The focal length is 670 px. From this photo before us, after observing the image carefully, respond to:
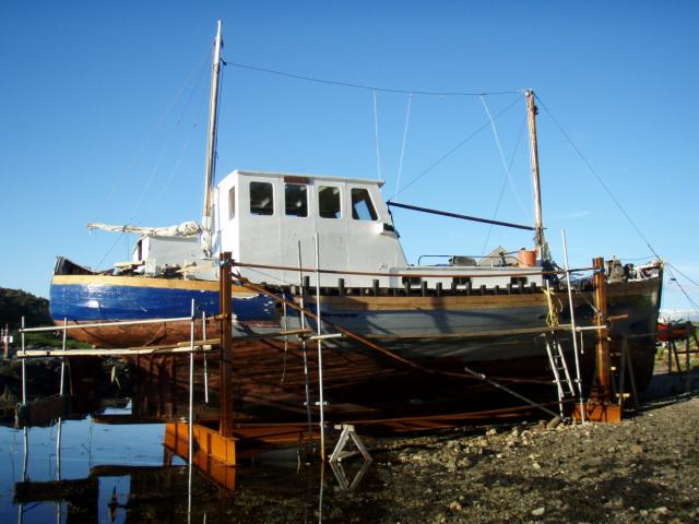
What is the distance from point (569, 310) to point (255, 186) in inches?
316

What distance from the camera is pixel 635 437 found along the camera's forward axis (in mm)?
12016

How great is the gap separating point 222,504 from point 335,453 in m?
2.69

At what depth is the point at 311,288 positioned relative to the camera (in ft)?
45.6

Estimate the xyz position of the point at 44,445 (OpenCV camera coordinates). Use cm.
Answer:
(-720, 434, 1580)

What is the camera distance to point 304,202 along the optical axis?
15.5 meters

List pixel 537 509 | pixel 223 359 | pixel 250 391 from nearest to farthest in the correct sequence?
1. pixel 537 509
2. pixel 223 359
3. pixel 250 391

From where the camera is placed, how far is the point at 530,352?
51.5 ft

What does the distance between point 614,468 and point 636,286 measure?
27.7 feet

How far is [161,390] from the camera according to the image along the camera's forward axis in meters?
13.9

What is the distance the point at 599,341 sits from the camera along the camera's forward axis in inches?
592

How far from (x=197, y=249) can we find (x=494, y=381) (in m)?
7.82

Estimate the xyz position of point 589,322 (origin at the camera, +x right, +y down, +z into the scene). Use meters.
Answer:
(5.91, 1.49, 16.50)

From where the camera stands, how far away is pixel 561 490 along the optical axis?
355 inches

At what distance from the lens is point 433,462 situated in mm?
11602

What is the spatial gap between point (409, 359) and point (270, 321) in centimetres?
318

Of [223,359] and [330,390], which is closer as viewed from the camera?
[223,359]

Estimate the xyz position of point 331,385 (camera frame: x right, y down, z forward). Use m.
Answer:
(-0.38, 2.61, 14.11)

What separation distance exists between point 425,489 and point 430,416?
459cm

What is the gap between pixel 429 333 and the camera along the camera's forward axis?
572 inches

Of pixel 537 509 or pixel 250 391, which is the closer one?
pixel 537 509

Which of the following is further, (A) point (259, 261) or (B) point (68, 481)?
(A) point (259, 261)

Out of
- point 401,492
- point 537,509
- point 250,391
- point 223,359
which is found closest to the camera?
point 537,509
